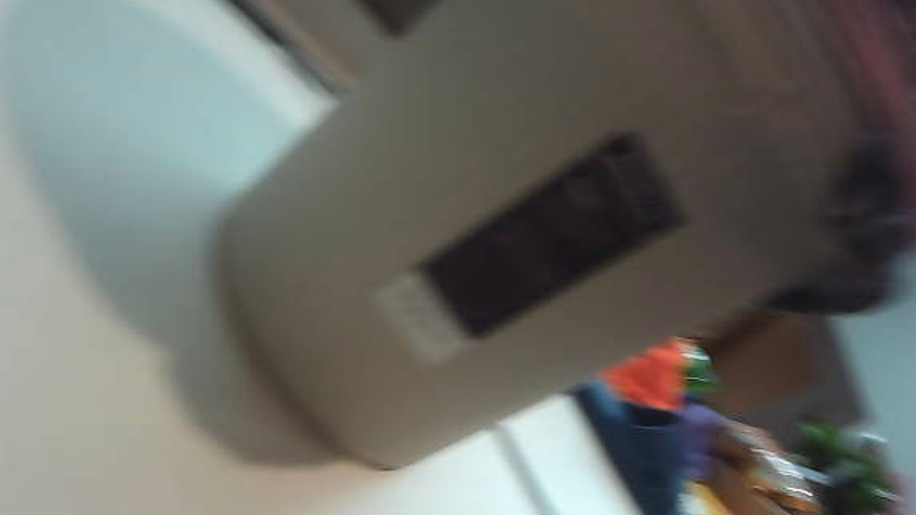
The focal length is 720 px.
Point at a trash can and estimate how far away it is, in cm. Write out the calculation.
Pixel: (537, 216)
Edge pixels: (241, 312), (824, 39)
Size in pixels = √((824 − 241)² + (312 − 39)²) = 644 px
Real size ≈ 26.8 cm
Distance from the camera = focal length × real size / size in pixels = 720 × 26.8 / 644 = 30.0 cm
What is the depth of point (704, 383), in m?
1.048
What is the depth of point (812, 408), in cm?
189.1
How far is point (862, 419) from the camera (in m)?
2.074
